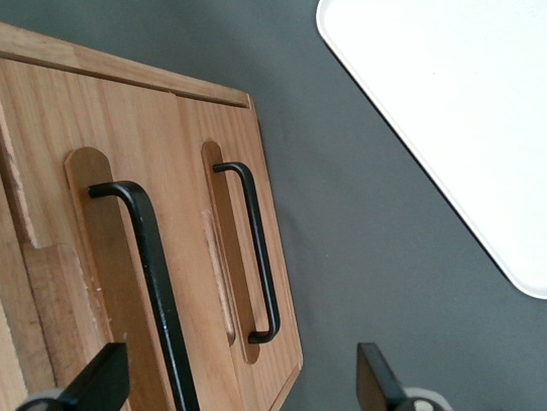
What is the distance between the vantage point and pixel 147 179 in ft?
0.867

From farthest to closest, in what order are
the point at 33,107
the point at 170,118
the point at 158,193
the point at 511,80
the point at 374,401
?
the point at 511,80, the point at 170,118, the point at 158,193, the point at 33,107, the point at 374,401

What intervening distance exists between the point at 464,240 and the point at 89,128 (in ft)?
1.196

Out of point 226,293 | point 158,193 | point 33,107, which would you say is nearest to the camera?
point 33,107

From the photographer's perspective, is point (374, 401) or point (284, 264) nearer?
point (374, 401)

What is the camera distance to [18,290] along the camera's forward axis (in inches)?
6.67

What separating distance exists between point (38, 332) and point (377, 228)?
13.64 inches

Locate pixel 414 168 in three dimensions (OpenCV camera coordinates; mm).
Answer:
(147, -39, 412)

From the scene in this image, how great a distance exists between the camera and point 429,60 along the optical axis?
0.389m

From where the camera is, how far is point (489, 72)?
0.373 meters

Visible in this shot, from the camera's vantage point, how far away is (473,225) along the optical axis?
395 millimetres

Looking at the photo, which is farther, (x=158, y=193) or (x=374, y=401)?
(x=158, y=193)

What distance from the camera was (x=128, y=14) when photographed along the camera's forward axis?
0.504m

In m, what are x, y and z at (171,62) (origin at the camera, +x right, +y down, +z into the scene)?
(-0.129, -0.181, 0.491)

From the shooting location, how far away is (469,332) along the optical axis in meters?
0.418

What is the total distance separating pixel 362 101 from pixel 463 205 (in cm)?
14.9

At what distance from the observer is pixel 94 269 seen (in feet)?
0.669

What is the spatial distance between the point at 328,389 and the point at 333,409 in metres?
0.029

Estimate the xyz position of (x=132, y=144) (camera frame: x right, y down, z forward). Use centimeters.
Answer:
(-9.3, -4.0, 25.5)

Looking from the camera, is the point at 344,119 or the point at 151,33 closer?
the point at 344,119

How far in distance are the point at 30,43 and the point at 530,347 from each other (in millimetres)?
494

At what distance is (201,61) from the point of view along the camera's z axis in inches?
18.78

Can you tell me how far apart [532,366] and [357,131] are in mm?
304
